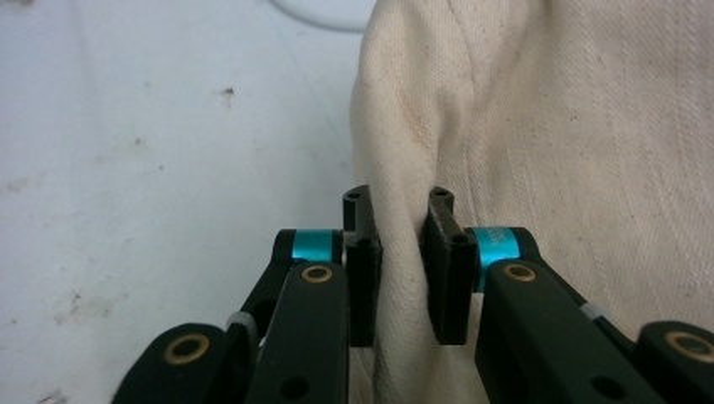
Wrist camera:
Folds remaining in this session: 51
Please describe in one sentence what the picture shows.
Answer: A black gripper holds a fold of cream-coloured fabric between its jaws above a white, slightly marked surface.
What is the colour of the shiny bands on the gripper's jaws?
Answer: Bright turquoise blue
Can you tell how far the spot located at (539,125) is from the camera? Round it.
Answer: roughly 15 cm
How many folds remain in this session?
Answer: There are 51 folds remaining in this session.
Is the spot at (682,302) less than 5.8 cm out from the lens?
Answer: no
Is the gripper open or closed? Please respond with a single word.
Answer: Closed
